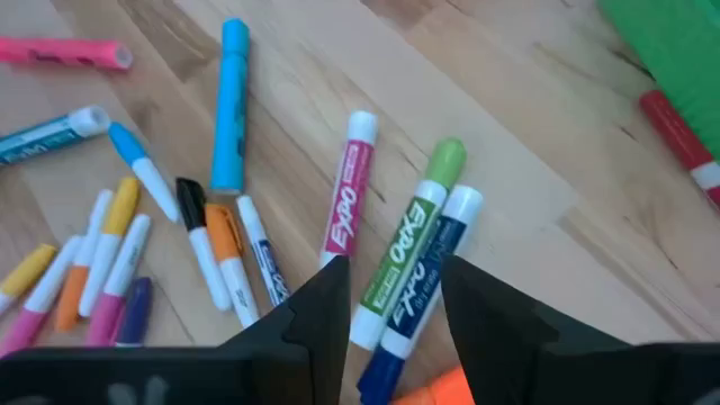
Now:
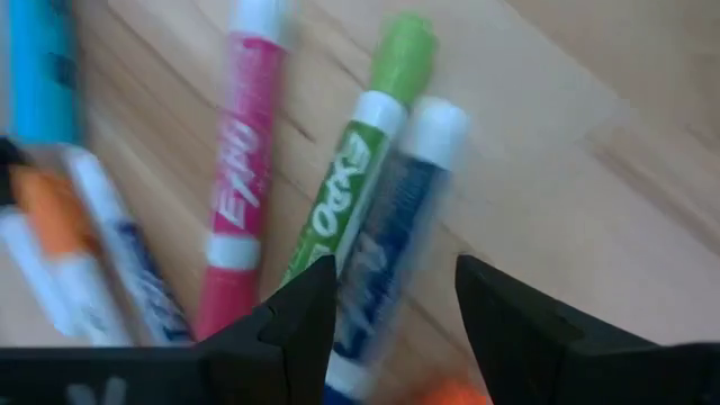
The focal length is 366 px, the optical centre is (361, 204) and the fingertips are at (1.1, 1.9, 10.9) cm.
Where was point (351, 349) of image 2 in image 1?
[400, 326]
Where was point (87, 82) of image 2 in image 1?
[249, 156]
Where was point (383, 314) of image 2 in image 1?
[420, 304]
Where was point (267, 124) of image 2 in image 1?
[361, 189]
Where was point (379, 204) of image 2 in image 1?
[428, 244]
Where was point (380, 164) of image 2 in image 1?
[431, 222]
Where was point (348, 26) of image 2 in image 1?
[414, 139]
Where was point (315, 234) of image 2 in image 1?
[391, 261]
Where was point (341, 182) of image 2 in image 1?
[408, 231]
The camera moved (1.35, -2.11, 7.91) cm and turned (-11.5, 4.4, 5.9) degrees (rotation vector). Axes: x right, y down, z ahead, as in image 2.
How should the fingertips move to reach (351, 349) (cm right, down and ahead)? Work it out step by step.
Match in image 1: (400, 326)
Lens distortion: small
Corrected for the turn = (400, 326) rotated by (11.5, -4.4, -5.9) degrees = (379, 245)
Shift in y = 245 − 349 = -104 px
Pixels from centre = 245 − 204 = 41 px
Depth = (focal length × move down − pixels from centre × move ahead) / shift = (366 × (-2.11) − 41 × 7.91) / (-104) = (-772.26 − 324.31) / (-104) = -1096.57 / (-104) = 10.5 cm
Right of the camera = (x − centre x) × depth / focal length = (351 − 361) × 10.5 / 366 = -0.3 cm
Down from the camera = (y − centre y) × depth / focal length = (349 − 204) × 10.5 / 366 = 4.2 cm
From the fingertips = (right, down, depth) − fingertips = (-0.3, 4.2, 10.5) − (1.1, 1.9, 10.9) = (-1.4, 2.3, -0.4) cm
Is that point where the fingertips would close? no
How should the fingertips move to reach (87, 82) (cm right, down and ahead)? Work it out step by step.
Match in image 1: (249, 156)
Lens distortion: small
Corrected for the turn = (249, 156) rotated by (11.5, -4.4, -5.9) degrees = (203, 90)
Shift in x = 203 − 87 = 116 px
Pixels from centre = 203 − 361 = -158 px
Depth = (focal length × move right − pixels from centre × move ahead) / shift = (366 × 1.35 − (-158) × 7.91) / 116 = (494.1 − (-1249.78)) / 116 = 1743.88 / 116 = 15.0 cm
Right of the camera ≈ -11.4 cm
Down from the camera ≈ -5.1 cm
From the fingertips = (right, down, depth) − fingertips = (-11.4, -5.1, 15.0) − (1.1, 1.9, 10.9) = (-12.5, -7.0, 4.1) cm
Is that point where the fingertips would close? no
